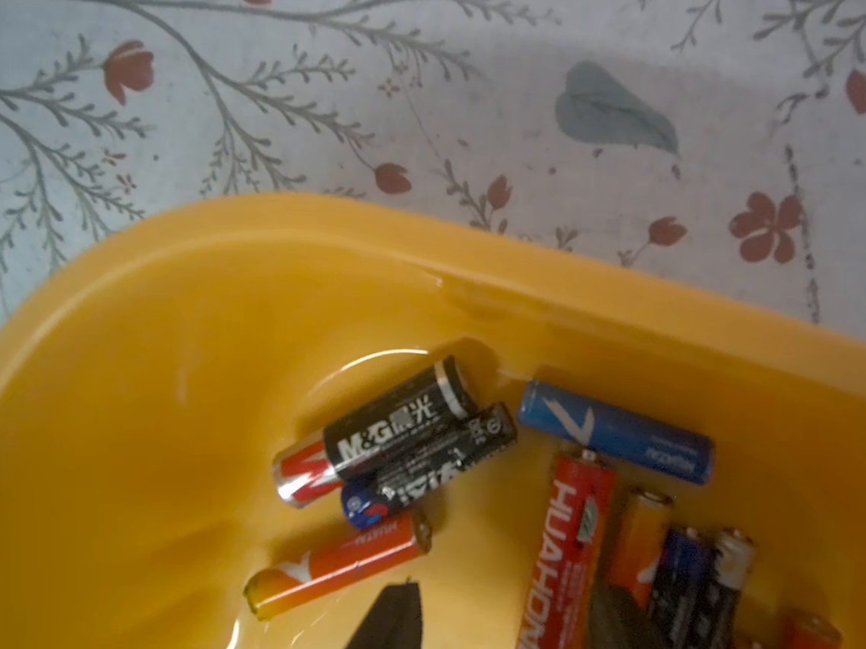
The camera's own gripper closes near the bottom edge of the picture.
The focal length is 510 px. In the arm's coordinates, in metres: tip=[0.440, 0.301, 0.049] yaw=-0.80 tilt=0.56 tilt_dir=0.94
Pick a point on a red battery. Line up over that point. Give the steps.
Red battery: at (564, 574)
Where the gripper would land: (518, 564)
Error right in the picture ≈ 0.011 m
Error up in the picture ≈ 0.003 m
Picture right, in the arm's axes = (cos(yaw), sin(yaw)) = (cos(-0.80), sin(-0.80)) = (0.697, -0.717)
Picture up, in the arm's axes = (-sin(yaw), cos(yaw)) = (0.717, 0.697)
Move = error right * picture right + error up * picture up = 0.011 * (0.697, -0.717) + 0.003 * (0.717, 0.697) = (0.010, -0.006) m
New position = tip + move = (0.440, 0.301) + (0.010, -0.006) = (0.450, 0.295) m
Distance to move = sqrt(0.010^2 + (-0.006)^2) = 0.012 m
Lined up to begin with (within 0.02 m)? 0.012 < 0.02, so yes
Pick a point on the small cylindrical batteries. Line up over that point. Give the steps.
Small cylindrical batteries: at (404, 426)
Where the gripper would land: (518, 564)
Error right in the picture ≈ -0.025 m
Error up in the picture ≈ 0.032 m
Picture right, in the arm's axes = (cos(yaw), sin(yaw)) = (cos(-0.80), sin(-0.80)) = (0.697, -0.717)
Picture up, in the arm's axes = (-sin(yaw), cos(yaw)) = (0.717, 0.697)
Move = error right * picture right + error up * picture up = -0.025 * (0.697, -0.717) + 0.032 * (0.717, 0.697) = (0.006, 0.040) m
New position = tip + move = (0.440, 0.301) + (0.006, 0.040) = (0.446, 0.341) m
Distance to move = sqrt(0.006^2 + 0.040^2) = 0.040 m
Lined up to begin with (within 0.02 m)? 0.040 >= 0.02, so no
